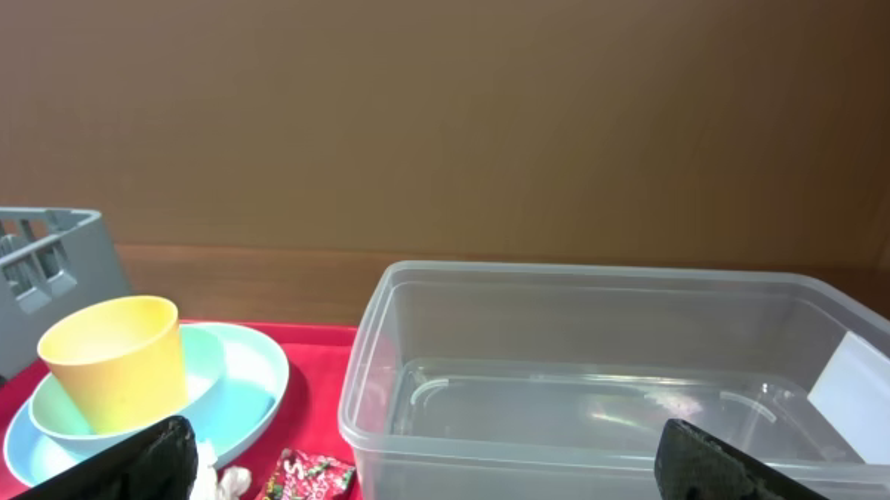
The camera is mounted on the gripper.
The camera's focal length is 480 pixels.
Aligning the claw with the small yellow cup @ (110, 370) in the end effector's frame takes 18.9 cm to the left and 10.4 cm down.
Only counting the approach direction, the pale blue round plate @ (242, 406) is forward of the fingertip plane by 20.9 cm.
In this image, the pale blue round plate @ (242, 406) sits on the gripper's left.
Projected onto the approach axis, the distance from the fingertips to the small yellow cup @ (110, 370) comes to 15.9 cm.
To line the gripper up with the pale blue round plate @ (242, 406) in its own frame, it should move 13.9 cm to the left and 17.4 cm down.
